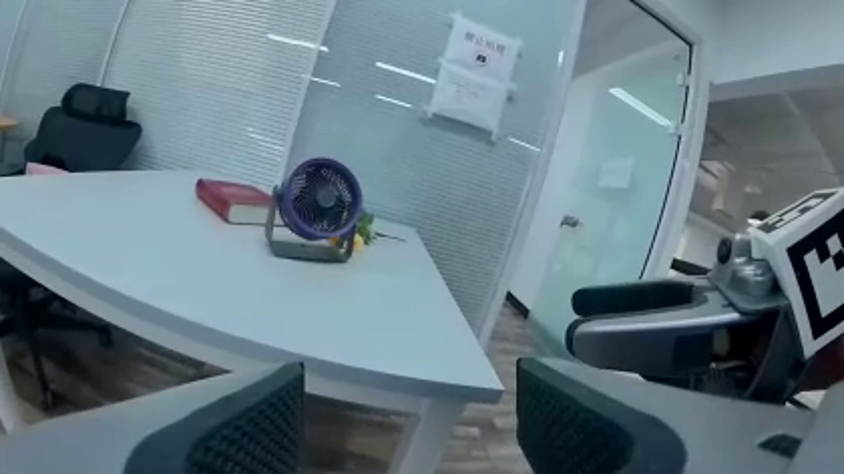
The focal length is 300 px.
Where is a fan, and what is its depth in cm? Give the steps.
Location: (318, 201)
Opposite edges: (271, 205), (359, 213)
Apparent size = √((359 − 271)² + (213 − 205)²) = 88 px
Real size ≈ 16.7 cm
Depth = focal length × real size ÷ apparent size = 300 × 16.7 ÷ 88 = 56.9 cm
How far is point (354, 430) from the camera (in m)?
1.032
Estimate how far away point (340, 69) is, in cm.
120.6
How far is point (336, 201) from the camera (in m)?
0.576
